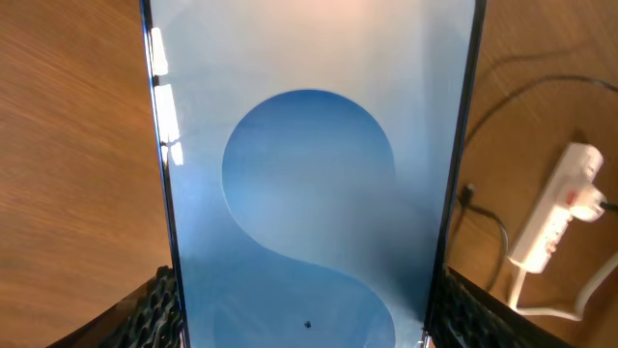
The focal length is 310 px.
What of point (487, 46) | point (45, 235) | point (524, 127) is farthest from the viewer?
point (524, 127)

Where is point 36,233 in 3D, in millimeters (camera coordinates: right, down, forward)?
(-208, 45, 236)

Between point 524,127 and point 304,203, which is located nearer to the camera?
point 304,203

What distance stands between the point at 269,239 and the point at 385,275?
0.035m

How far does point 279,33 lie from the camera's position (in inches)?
2.79

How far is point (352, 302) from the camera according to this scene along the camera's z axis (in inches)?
3.56

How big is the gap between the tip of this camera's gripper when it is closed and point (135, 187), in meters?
0.215

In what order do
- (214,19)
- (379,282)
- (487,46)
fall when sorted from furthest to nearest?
(487,46) > (379,282) > (214,19)

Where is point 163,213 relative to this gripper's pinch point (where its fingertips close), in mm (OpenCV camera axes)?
(-125, -1, 174)

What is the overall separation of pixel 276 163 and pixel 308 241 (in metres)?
0.023

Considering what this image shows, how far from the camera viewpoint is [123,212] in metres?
0.256

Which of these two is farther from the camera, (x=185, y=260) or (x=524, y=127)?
(x=524, y=127)

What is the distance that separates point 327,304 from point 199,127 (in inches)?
2.35

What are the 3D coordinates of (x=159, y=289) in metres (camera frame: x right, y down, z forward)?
(-0.038, 0.029, 0.080)

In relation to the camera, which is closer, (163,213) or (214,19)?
(214,19)

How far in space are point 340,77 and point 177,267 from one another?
0.214 feet

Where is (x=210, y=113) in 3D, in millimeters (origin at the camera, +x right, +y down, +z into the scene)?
(-23, -14, 74)

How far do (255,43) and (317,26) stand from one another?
15 millimetres

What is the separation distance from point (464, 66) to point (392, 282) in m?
0.061

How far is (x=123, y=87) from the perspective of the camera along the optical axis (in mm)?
234

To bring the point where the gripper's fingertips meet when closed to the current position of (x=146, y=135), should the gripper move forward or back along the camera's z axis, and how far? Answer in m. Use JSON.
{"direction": "forward", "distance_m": 0.154}

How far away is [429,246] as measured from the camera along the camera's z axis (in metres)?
0.089

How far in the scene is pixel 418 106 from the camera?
7.7cm

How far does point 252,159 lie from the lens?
0.253 ft

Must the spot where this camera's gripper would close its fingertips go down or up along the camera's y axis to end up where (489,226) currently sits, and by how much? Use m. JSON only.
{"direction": "down", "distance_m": 0.041}

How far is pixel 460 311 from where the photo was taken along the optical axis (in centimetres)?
7.6

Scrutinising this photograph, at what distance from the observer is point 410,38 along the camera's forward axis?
0.238 feet
